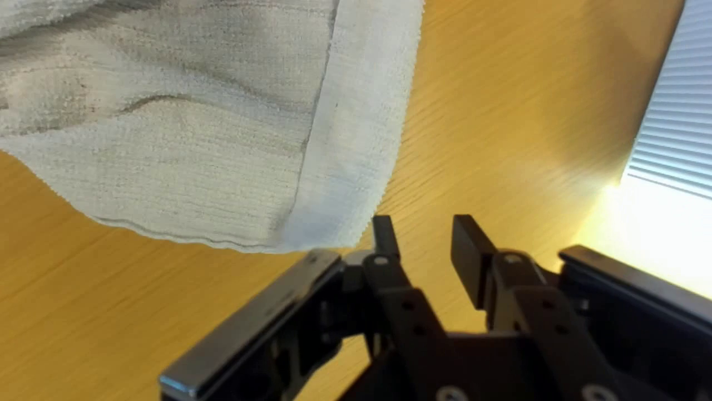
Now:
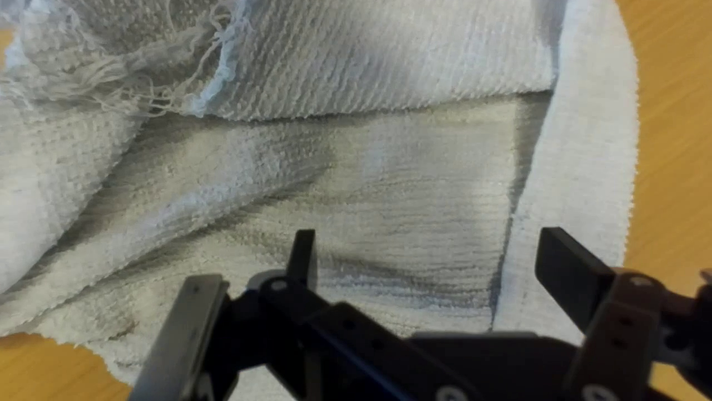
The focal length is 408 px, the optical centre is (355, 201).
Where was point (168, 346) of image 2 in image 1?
on the gripper
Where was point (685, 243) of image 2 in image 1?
[474, 80]
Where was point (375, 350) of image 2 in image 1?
on the gripper
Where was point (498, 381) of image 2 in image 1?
on the gripper
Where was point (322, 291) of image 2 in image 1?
[178, 90]
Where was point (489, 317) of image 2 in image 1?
[317, 122]
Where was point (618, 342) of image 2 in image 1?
on the gripper
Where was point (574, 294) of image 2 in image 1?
on the gripper
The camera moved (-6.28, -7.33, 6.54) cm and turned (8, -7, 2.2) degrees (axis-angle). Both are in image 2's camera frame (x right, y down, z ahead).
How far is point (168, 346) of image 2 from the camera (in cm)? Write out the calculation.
Match in image 1: it moves with the camera, so can't triangulate
Depth ≈ 9.0 cm
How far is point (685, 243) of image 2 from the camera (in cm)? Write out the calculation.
Match in image 1: (474, 80)
Lens distortion: small
With the camera's turn undone = (474, 80) rotated by (-8, 7, -2.2) degrees = (522, 131)
Disparity in x = 522 - 685 = -163 px
Pixels from centre = 522 - 355 = 167 px
Depth = (focal length × move right - pixels from centre × move ahead) / disparity = (408 × (-6.28) - 167 × 6.54) / (-163) = (-2562.24 - 1092.18) / (-163) = -3654.42 / (-163) = 22.4 cm
